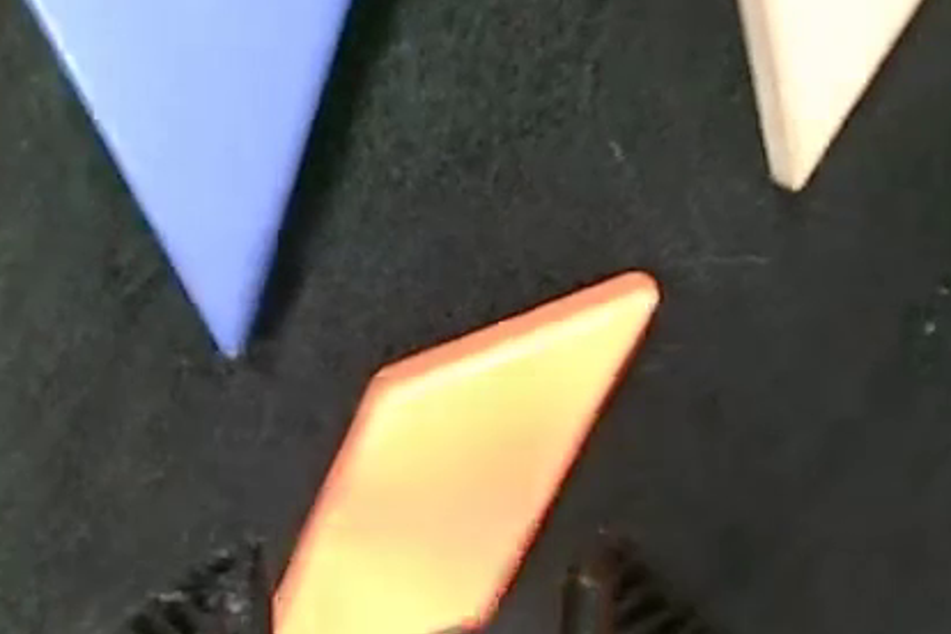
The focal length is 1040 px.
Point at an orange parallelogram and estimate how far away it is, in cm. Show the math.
Pixel: (455, 483)
Endpoints: (349, 428), (539, 530)
Apparent span = sqrt((539 - 349)^2 + (530 - 428)^2) = 216 px
True span: about 2.9 cm
Distance = focal length * true span / apparent span = 1040 * 2.9 / 216 = 14.0 cm
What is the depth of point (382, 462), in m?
0.133
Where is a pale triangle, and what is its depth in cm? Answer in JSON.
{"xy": [834, 3], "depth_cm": 11.1}
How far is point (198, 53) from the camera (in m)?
0.112
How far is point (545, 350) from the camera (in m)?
0.127
